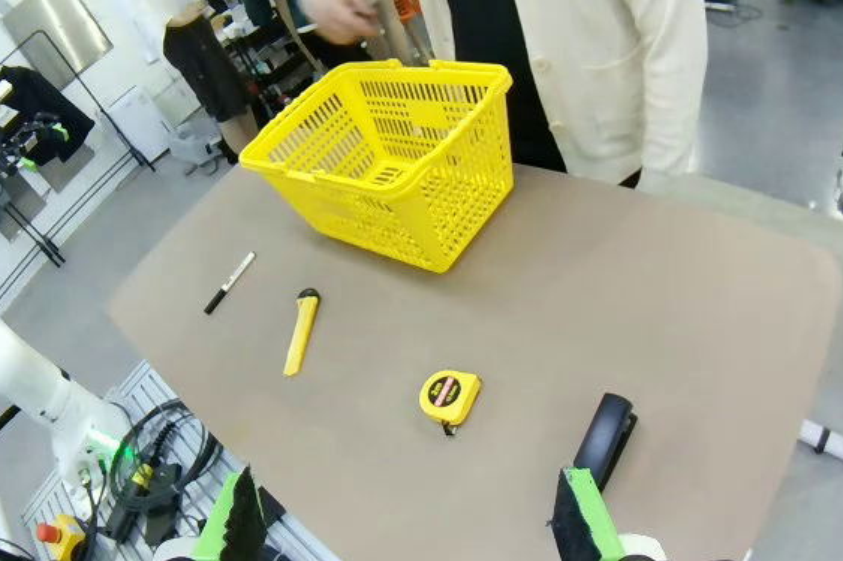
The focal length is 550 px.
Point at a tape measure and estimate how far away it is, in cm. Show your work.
Position in the image: (449, 392)
Edge pixels: (435, 420), (460, 372)
Apparent size = √((460 − 435)² + (420 − 372)²) = 54 px
True size ≈ 5.9 cm
Distance from the camera = focal length × true size / apparent size = 550 × 5.9 / 54 = 60.1 cm
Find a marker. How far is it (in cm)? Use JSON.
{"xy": [226, 287], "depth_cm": 100.4}
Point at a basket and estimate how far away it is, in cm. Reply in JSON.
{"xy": [390, 156], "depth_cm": 89.8}
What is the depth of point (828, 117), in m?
1.550
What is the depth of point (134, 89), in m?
3.565
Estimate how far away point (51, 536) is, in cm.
69.2
